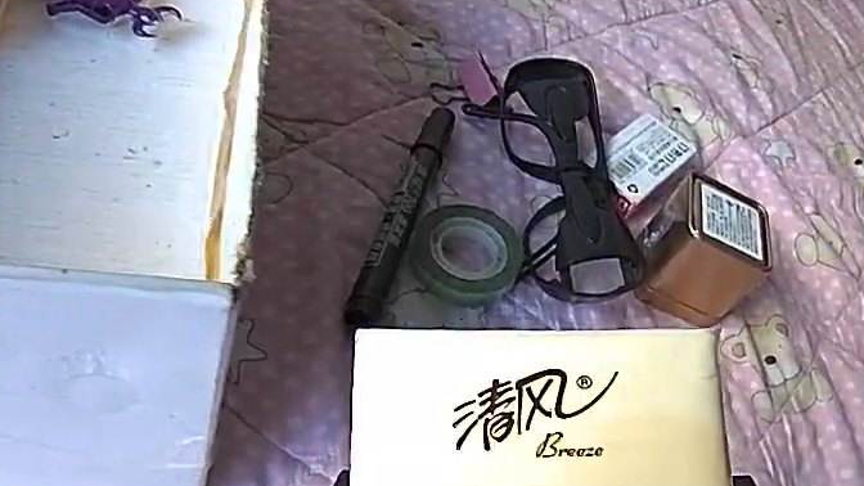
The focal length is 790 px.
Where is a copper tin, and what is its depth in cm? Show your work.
Position in the image: (705, 251)
Endpoints: (663, 228), (757, 288)
Apparent size = sqrt((757 - 663)^2 + (288 - 228)^2) = 112 px
Actual size: about 5.3 cm
Depth = focal length * actual size / apparent size = 790 * 5.3 / 112 = 37.4 cm
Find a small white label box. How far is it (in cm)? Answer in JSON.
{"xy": [651, 160], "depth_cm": 42.1}
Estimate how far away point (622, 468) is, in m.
0.100
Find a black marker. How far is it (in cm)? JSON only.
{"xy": [405, 212], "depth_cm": 33.0}
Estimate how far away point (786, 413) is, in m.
0.372
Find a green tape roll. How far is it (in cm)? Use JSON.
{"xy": [467, 251], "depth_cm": 34.6}
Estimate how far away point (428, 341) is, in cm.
10.9
